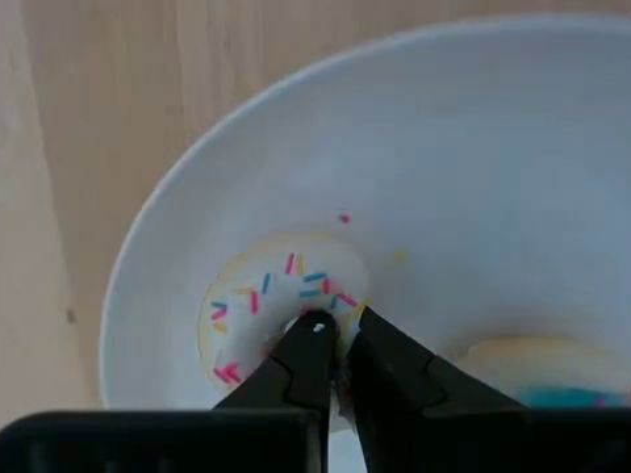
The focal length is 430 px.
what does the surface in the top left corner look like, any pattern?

It's light brown with a wood grain pattern.

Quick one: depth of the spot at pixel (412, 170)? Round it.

4 inches

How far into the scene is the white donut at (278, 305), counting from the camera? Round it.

4 inches

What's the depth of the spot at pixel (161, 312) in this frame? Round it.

5 inches

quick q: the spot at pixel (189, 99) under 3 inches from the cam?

Nope

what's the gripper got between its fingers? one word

donut

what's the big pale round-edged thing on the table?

a plate or shallow bowl

